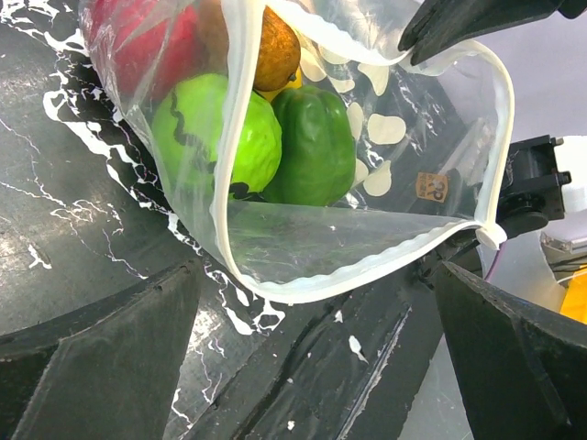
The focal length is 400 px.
Find: distance between gripper tips and the red apple. A rough figure will do.
16 centimetres
